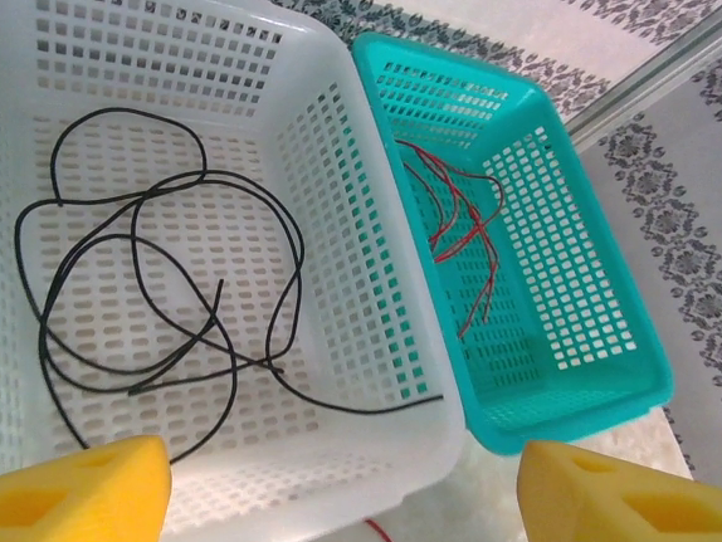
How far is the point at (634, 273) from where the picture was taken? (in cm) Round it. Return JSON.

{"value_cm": 70}

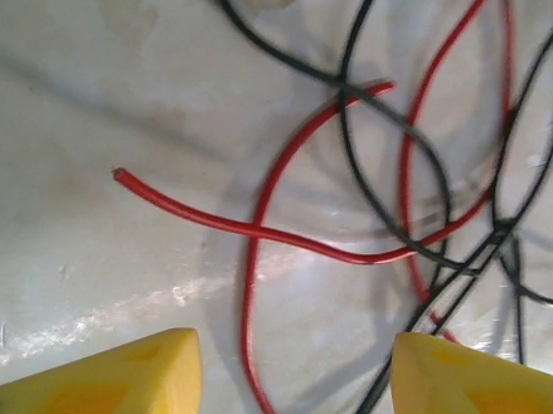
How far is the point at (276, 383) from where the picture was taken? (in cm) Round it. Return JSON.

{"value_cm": 17}

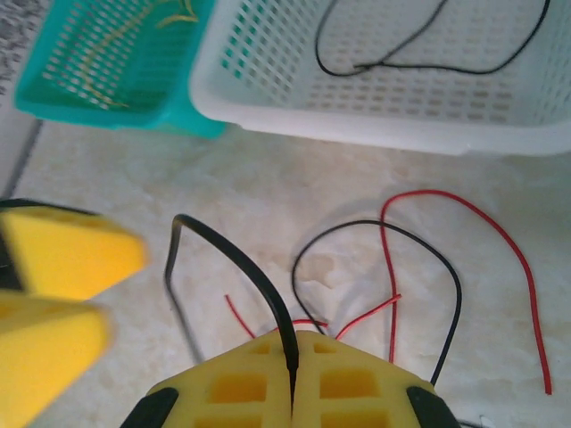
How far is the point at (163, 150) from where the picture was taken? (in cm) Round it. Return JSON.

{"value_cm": 42}

